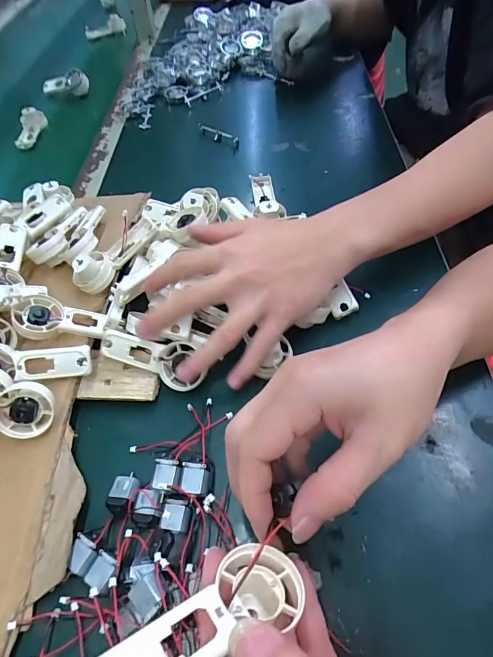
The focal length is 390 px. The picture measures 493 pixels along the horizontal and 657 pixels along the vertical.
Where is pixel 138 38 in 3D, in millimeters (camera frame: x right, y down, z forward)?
(-219, -589, 782)

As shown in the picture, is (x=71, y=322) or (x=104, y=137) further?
(x=104, y=137)

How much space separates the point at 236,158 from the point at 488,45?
1.043ft

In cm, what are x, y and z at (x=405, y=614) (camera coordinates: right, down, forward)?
(9.7, 17.5, 23.5)

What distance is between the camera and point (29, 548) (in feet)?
0.84

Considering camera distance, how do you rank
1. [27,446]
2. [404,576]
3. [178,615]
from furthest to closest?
[27,446] → [404,576] → [178,615]

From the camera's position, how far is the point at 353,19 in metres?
0.69

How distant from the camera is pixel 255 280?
0.30 meters

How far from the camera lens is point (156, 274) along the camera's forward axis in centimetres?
32.2

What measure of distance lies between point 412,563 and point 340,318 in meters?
0.19

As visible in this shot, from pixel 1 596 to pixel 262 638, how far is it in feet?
0.62

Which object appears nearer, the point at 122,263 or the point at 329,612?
the point at 329,612

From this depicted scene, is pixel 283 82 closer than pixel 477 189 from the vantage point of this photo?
No

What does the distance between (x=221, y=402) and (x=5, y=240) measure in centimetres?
26.4

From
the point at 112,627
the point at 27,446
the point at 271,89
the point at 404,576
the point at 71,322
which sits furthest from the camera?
the point at 271,89

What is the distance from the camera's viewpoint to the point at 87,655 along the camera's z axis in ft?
0.75

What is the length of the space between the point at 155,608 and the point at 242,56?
0.77 m

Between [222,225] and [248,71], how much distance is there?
461 mm

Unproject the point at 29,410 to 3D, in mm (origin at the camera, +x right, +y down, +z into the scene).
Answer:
(-156, 59, 277)

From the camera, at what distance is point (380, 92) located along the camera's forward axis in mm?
1307

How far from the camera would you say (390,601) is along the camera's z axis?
9.41 inches

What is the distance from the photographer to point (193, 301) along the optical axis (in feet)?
0.99

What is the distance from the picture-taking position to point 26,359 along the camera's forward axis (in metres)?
0.30
